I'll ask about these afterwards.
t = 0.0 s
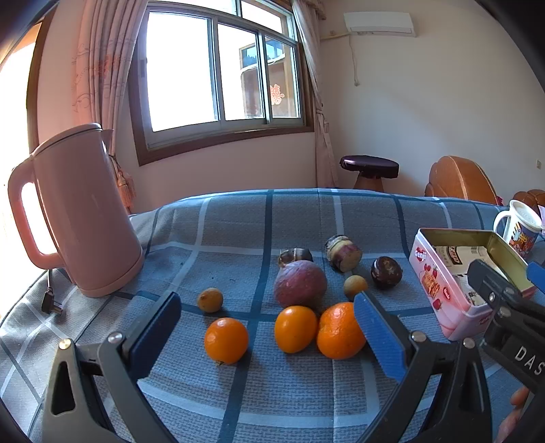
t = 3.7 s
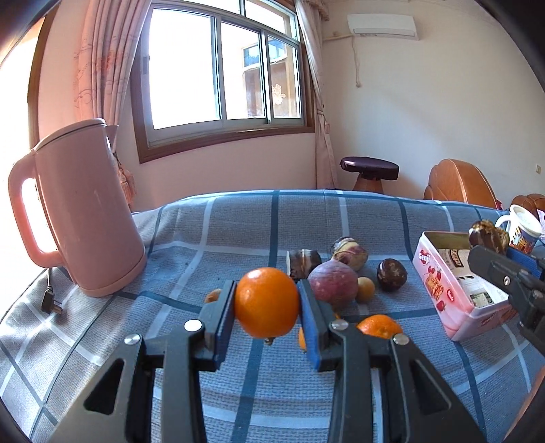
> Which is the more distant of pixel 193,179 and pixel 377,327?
pixel 193,179
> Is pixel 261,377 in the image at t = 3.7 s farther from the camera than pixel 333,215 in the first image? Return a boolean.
false
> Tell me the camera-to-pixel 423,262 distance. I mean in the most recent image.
21.2 centimeters
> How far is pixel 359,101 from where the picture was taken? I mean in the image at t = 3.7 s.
185.1 centimeters
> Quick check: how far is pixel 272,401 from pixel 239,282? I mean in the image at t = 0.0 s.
14.6 centimeters
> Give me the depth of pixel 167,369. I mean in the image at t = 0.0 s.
13.9 centimeters
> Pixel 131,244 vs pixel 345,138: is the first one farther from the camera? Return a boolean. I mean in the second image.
false
